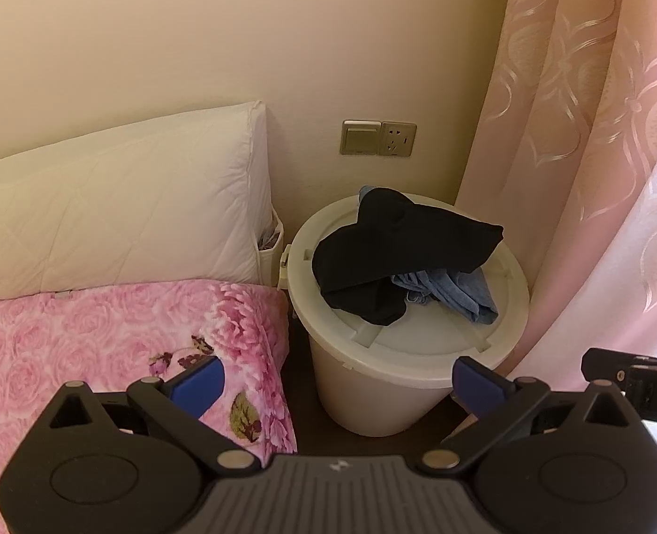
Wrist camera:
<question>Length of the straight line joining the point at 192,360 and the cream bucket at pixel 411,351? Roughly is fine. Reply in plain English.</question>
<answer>Approximately 35 cm.</answer>
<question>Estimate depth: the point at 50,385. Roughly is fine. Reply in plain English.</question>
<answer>Approximately 44 cm.</answer>
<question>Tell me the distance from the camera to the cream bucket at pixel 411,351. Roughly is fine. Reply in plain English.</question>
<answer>55 cm or so.</answer>
